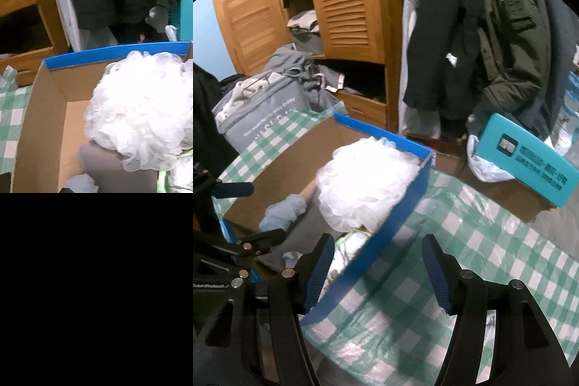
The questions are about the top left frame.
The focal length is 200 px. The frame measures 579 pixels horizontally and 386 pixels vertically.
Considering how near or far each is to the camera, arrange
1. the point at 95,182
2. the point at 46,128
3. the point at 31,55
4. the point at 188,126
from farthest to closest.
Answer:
the point at 31,55 > the point at 46,128 > the point at 95,182 > the point at 188,126

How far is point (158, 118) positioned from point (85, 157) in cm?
13.6

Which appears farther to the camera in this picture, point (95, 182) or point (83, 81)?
point (83, 81)

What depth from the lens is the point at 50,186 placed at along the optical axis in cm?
25.5

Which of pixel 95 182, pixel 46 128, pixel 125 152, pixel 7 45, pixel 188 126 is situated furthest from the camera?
pixel 7 45

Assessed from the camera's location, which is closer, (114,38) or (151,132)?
(151,132)

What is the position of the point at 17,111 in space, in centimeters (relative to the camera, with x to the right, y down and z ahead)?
(-17.0, 2.4, 39.7)

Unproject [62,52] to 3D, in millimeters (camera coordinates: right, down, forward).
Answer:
(-147, -187, 812)

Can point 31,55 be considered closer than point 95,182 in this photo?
No

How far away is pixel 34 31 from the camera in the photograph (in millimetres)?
887

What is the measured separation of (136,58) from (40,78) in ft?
0.471

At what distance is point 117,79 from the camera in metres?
0.215

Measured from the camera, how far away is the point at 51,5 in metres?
0.674

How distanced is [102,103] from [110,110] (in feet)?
0.052

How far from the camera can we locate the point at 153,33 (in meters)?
0.795

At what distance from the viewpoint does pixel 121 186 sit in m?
0.211

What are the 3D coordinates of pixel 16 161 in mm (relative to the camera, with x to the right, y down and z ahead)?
(-91, 66, 197)

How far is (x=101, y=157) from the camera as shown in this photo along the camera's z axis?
25.6cm

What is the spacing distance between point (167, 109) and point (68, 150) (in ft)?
0.627

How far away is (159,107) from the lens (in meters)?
0.179

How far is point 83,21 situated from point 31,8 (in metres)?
0.318

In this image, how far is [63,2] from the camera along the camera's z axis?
595 millimetres

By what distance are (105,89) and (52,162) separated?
14.1cm
